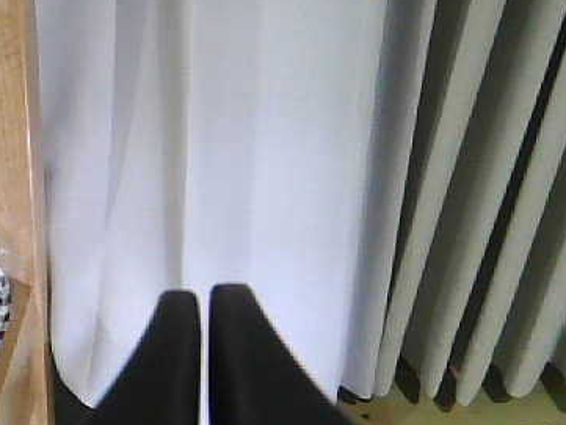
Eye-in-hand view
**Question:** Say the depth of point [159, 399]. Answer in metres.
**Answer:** 0.087 metres

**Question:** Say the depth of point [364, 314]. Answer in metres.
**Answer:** 1.190 metres

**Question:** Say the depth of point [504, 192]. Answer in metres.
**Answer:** 1.174 metres

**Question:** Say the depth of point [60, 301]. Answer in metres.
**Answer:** 1.106 metres

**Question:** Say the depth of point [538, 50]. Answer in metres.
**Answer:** 1.042 metres

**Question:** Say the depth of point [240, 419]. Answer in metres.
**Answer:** 0.086 metres

